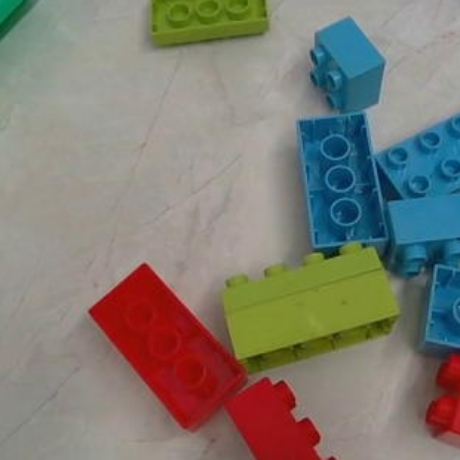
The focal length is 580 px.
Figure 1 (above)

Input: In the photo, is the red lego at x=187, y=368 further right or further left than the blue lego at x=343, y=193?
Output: Left.
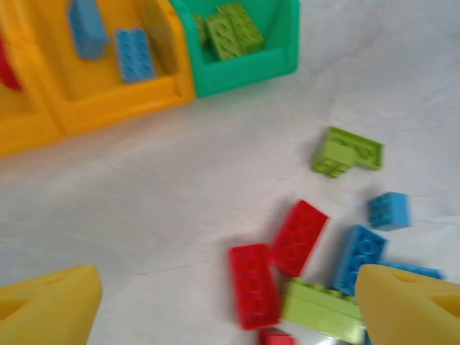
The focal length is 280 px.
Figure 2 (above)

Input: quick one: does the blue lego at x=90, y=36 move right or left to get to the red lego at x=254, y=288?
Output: Right.
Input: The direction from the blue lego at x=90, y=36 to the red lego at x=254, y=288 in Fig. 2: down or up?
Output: Down.
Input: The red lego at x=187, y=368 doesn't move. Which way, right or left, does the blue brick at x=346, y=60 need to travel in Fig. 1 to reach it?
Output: Left.
